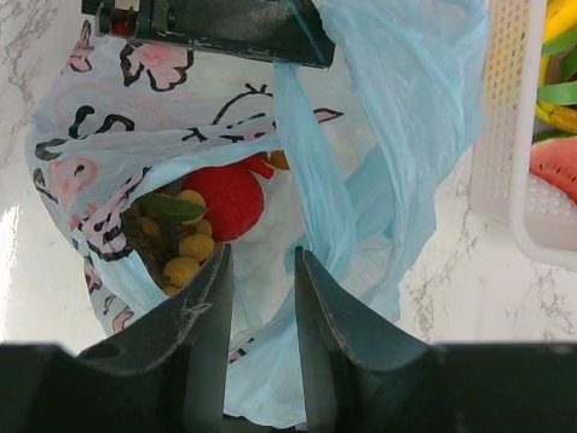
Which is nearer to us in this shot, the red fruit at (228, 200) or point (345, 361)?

Point (345, 361).

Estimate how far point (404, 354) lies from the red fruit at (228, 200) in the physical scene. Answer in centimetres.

Roughly 29.7 centimetres.

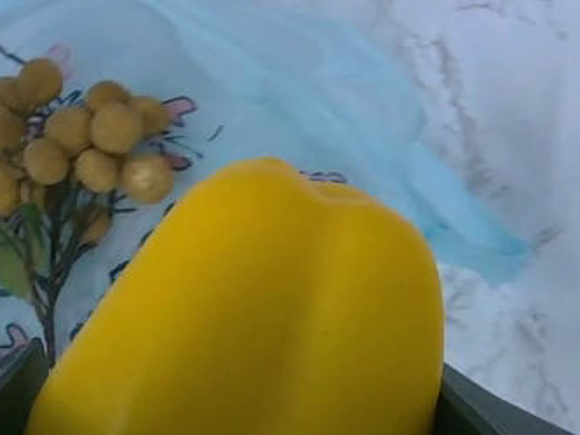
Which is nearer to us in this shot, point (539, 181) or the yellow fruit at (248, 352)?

The yellow fruit at (248, 352).

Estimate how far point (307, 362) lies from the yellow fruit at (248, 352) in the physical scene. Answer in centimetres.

Roughly 0.9 centimetres.

